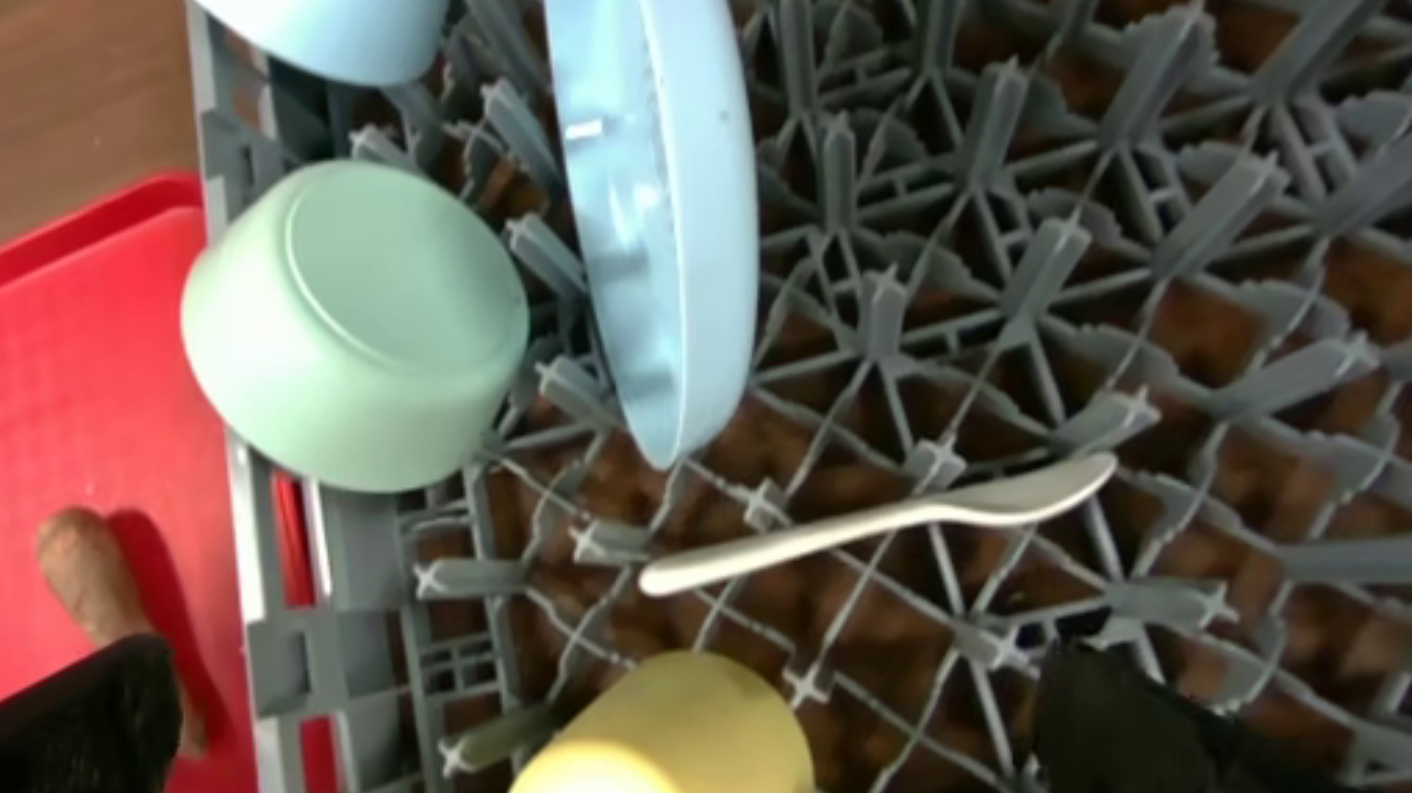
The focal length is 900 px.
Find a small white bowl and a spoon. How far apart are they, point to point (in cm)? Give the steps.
Small white bowl: pixel (350, 300), depth ≈ 27.6 cm
Spoon: pixel (1011, 503), depth ≈ 28.5 cm
Difference across the image ≈ 21.6 cm
Depth difference = 28.5 − 27.6 = 0.9 cm
Total distance = √(difference across the image² + depth difference²) = √(21.6² + 0.9²) = 21.6 cm
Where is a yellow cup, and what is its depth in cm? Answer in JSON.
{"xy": [672, 774], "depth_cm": 22.0}
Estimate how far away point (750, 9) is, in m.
0.383
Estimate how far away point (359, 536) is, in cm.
34.0
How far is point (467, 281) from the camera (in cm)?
31.0
